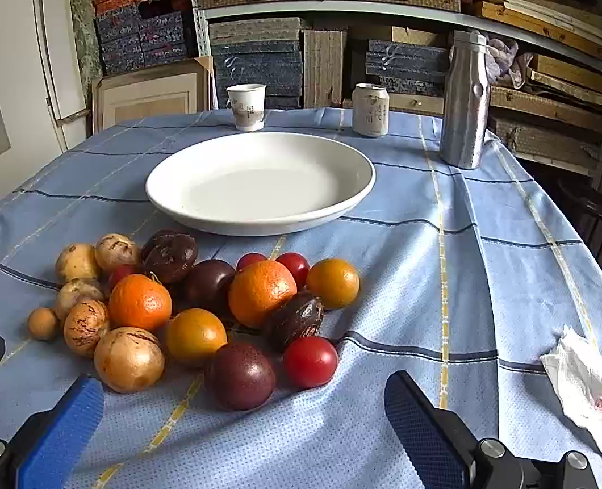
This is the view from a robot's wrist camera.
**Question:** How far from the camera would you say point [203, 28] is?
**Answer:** 1291 millimetres

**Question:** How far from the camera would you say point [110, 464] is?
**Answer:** 136 millimetres

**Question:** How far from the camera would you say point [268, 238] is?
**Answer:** 329 millimetres

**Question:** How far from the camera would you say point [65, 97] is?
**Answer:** 1305 millimetres

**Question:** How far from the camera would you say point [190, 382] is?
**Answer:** 194 millimetres

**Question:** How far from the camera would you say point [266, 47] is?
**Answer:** 1326 millimetres

